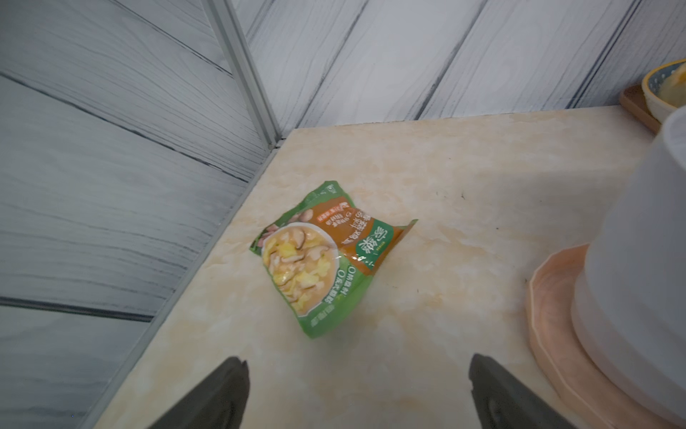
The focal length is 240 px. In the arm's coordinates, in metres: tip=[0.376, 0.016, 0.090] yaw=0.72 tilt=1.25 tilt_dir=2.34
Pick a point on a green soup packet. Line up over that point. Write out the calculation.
Green soup packet: pixel (326, 260)
Going straight down, the gripper lands at: (370, 408)
Error right in the image ≈ -0.032 m
Error up in the image ≈ 0.100 m
Image right, in the arm's axes = (cos(yaw), sin(yaw)) = (cos(0.72), sin(0.72)) = (0.752, 0.659)
Image up, in the arm's axes = (-sin(yaw), cos(yaw)) = (-0.659, 0.752)
Move = error right * image right + error up * image up = -0.032 * (0.752, 0.659) + 0.100 * (-0.659, 0.752) = (-0.090, 0.054) m
Target = tip + move = (0.376, 0.016) + (-0.090, 0.054) = (0.286, 0.070) m
Length of the move = sqrt((-0.090)^2 + 0.054^2) = 0.105 m
Lined up to begin with (within 0.02 m)? 0.105 >= 0.02, so no
